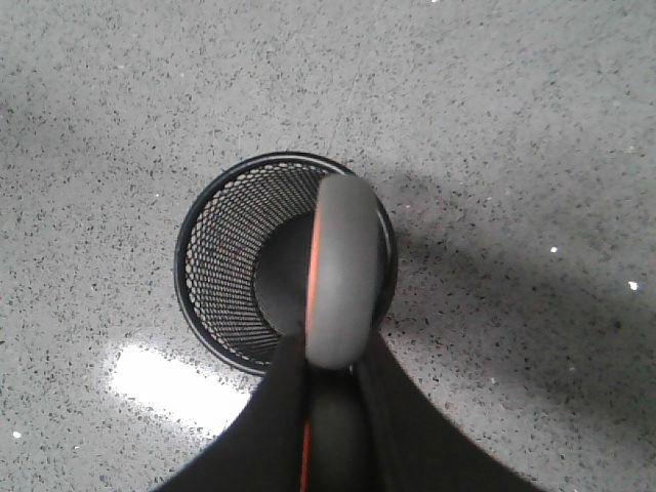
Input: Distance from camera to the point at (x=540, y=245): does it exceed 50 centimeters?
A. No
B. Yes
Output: A. No
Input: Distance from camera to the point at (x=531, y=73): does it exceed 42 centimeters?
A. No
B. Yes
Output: A. No
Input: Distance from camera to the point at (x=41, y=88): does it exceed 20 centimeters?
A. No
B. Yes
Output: B. Yes
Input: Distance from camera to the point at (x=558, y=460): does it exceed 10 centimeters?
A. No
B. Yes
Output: B. Yes
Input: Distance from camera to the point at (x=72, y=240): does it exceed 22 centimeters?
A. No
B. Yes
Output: B. Yes
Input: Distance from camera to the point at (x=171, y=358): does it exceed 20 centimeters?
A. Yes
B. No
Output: A. Yes
